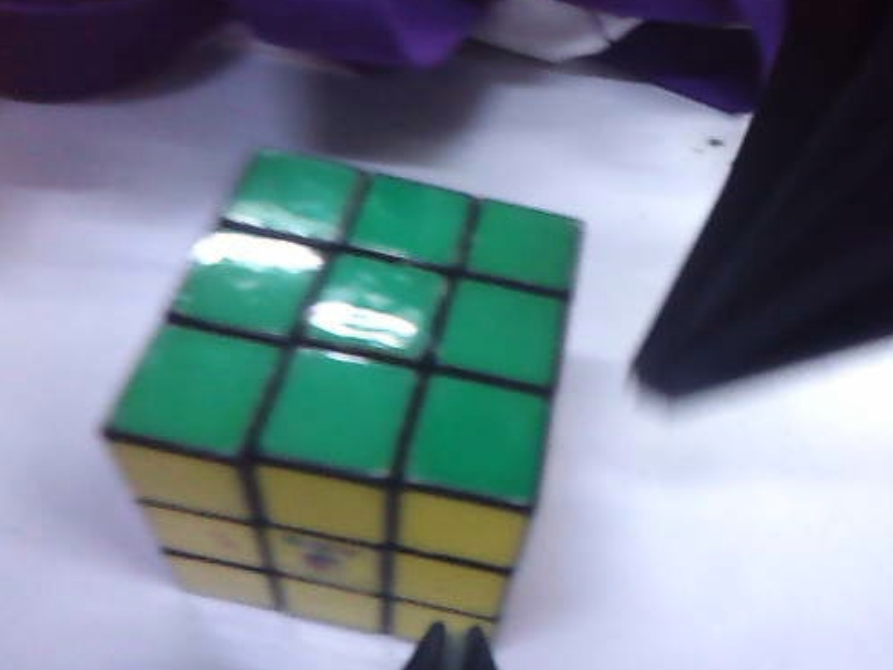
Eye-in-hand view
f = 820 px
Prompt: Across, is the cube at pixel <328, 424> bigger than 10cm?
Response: No

